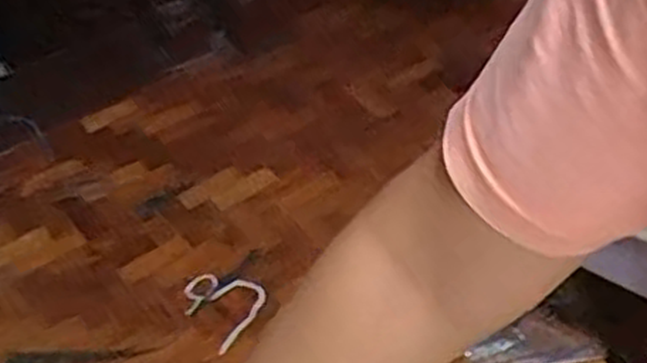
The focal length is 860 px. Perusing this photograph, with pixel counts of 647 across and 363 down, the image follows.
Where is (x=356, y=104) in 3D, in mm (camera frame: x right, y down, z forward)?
(78, -177, 1972)

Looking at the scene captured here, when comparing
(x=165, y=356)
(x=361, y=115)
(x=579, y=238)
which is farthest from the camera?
(x=361, y=115)

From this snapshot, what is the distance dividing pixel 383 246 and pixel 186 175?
1479 millimetres

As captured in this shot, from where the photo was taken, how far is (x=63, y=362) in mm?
1526

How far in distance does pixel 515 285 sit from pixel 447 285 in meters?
0.028

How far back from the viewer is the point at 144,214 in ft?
5.695

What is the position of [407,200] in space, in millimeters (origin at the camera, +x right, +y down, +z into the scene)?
(36, 8, 360)

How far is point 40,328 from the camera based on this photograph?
5.107ft

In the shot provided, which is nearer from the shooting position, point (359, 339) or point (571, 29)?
point (571, 29)

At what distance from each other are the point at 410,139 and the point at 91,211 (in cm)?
71.1

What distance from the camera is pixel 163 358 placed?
150.2 cm

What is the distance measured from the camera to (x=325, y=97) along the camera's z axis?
195.8 cm

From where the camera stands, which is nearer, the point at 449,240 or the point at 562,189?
the point at 562,189

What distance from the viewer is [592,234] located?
315 mm

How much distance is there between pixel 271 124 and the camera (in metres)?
1.914

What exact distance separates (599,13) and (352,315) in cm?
17.9

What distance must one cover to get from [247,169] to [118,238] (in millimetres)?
300

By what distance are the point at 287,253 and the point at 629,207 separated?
1.374 meters

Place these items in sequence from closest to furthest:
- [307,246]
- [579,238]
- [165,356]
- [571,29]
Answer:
1. [571,29]
2. [579,238]
3. [165,356]
4. [307,246]

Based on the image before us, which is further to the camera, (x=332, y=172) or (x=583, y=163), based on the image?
(x=332, y=172)

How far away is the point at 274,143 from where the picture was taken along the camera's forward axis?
73.97 inches

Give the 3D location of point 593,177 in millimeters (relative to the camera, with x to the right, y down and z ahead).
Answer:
(95, -1, 294)

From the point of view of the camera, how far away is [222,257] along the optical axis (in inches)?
65.11
